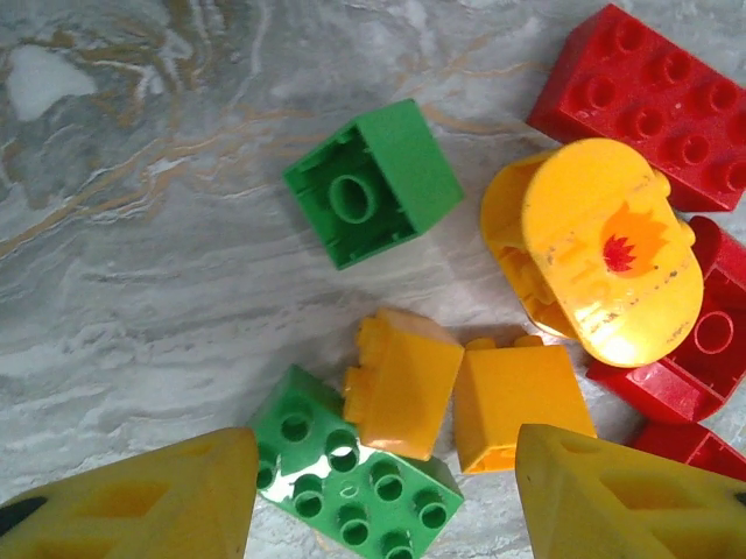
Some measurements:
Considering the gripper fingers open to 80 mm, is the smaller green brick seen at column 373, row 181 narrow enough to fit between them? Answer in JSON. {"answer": true}
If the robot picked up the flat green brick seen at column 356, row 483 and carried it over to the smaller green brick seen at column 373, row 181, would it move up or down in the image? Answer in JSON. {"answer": "up"}
